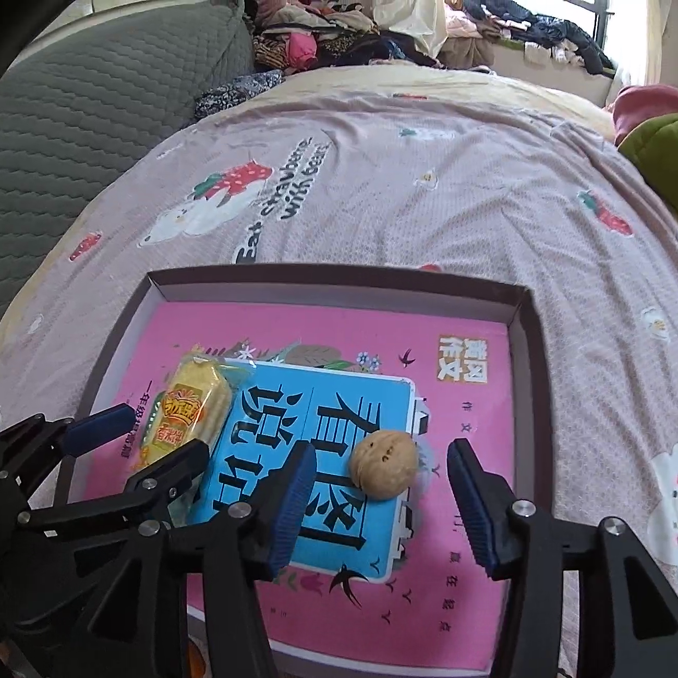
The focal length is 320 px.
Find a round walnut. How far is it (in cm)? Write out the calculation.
Pixel: (385, 460)
Edge pixels: (349, 465), (418, 465)
Span in the image = 418 - 349 = 69 px
Physical span: about 3.2 cm
Depth = focal length * physical span / span in the image = 320 * 3.2 / 69 = 14.8 cm
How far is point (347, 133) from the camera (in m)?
0.37
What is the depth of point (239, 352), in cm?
20.0
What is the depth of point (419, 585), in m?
0.13
